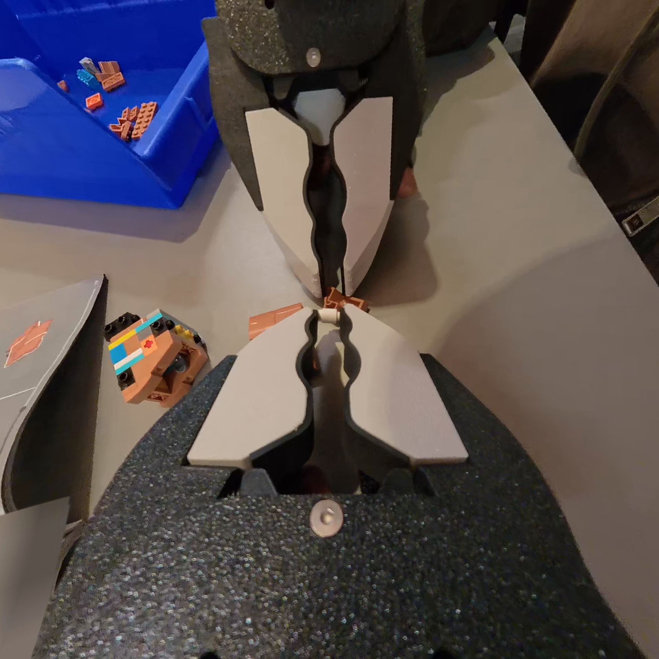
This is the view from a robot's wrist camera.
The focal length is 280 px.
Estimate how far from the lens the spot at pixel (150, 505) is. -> 55 mm
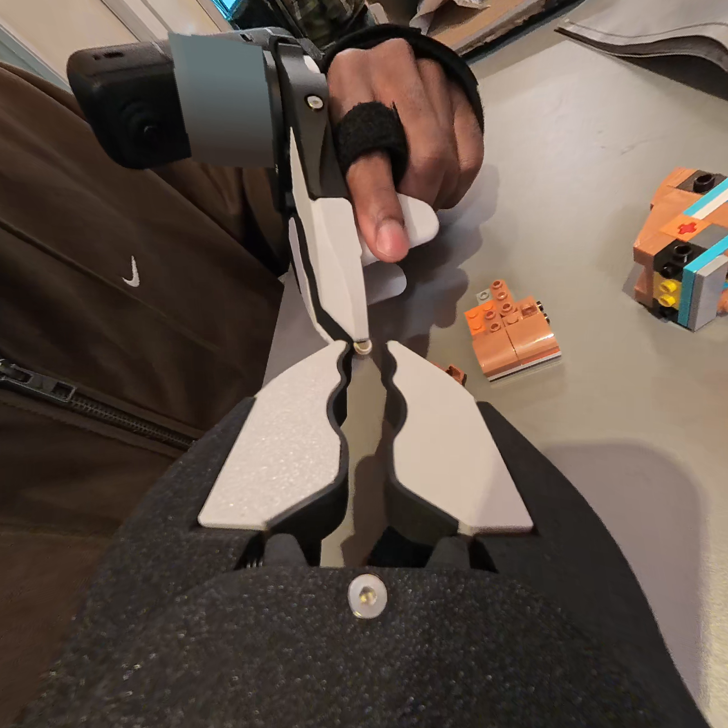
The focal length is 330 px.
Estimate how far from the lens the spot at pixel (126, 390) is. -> 200 mm
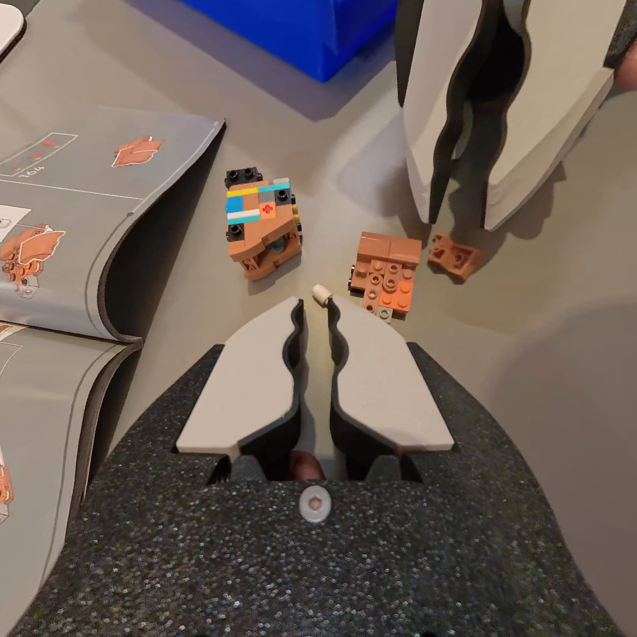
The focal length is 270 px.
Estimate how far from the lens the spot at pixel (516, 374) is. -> 136 mm
